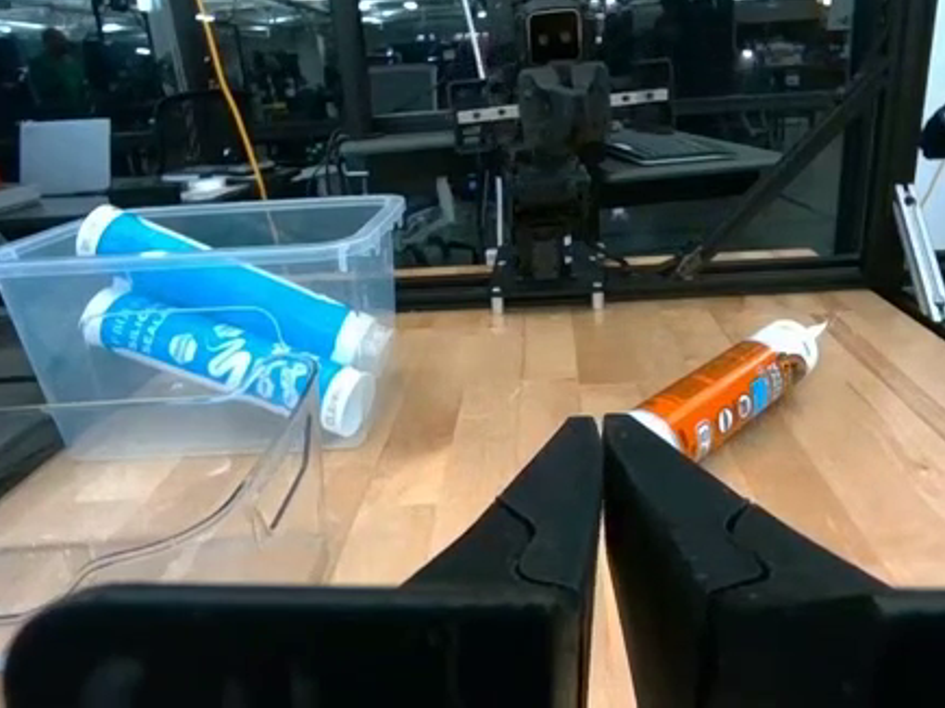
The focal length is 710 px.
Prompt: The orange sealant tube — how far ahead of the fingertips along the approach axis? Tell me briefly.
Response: 12.0in from the fingertips.

